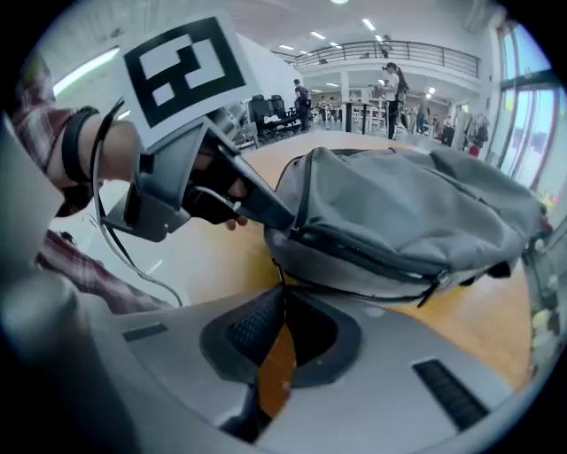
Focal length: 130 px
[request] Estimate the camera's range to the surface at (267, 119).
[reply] Somewhere near 250.4 cm.
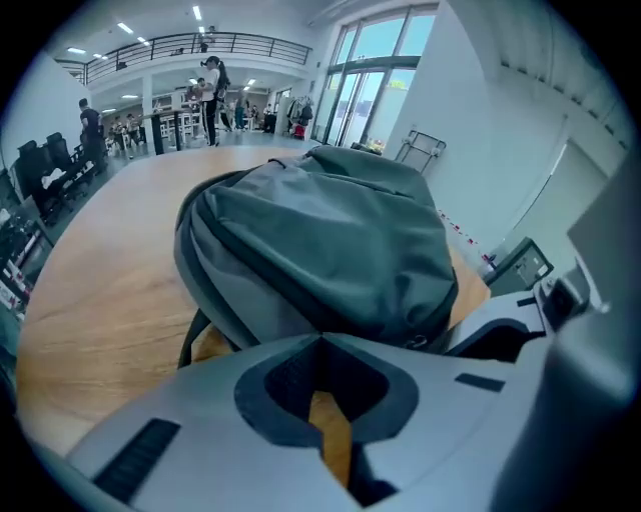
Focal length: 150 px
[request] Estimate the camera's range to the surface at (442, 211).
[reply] Somewhere near 184.9 cm.
